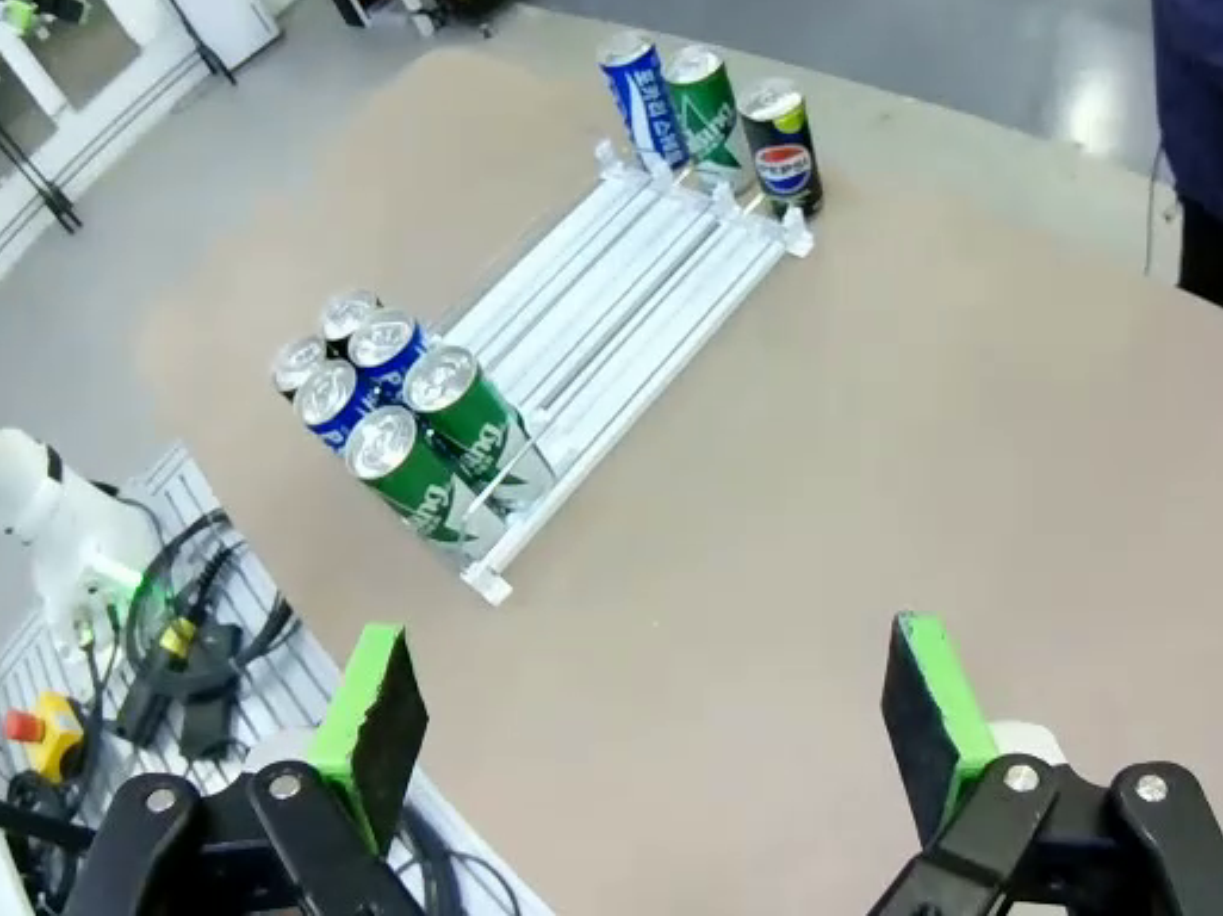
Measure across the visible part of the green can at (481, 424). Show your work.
Actual size ≈ 4.8 cm
Edges: (450, 448), (509, 403)
Size in the image = √((509 - 450)² + (448 - 403)²) = 74 px
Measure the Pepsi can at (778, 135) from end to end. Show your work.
Actual size ≈ 10.4 cm
Edges: (766, 79), (793, 203)
Size in the image = √((793 - 766)² + (203 - 79)²) = 127 px
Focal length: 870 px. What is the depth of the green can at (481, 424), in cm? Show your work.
Depth = focal length × actual size / size in the image = 870 × 4.8 / 74 = 56.4 cm
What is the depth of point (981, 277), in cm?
63.1
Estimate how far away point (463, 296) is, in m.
0.787
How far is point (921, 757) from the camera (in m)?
0.120
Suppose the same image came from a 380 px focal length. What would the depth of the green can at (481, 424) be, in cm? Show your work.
Depth = focal length × actual size / size in the image = 380 × 4.8 / 74 = 24.6 cm
